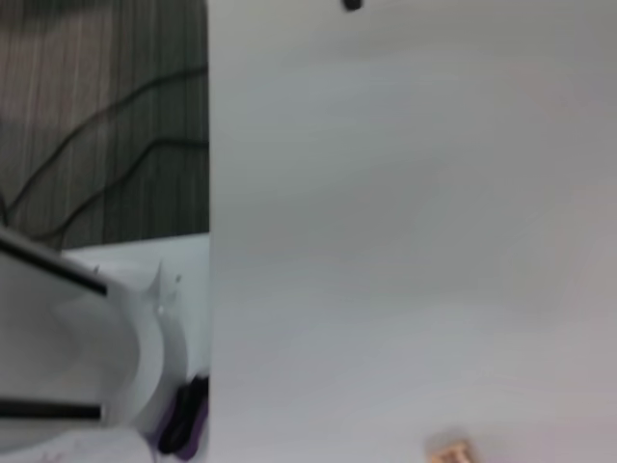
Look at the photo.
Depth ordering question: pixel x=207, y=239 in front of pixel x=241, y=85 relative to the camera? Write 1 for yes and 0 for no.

0

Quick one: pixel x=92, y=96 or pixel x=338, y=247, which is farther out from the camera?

Pixel x=92, y=96

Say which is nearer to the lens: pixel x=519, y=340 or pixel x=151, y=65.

Pixel x=519, y=340

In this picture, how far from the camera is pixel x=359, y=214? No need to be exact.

36 cm

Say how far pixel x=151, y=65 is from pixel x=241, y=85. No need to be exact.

123 cm

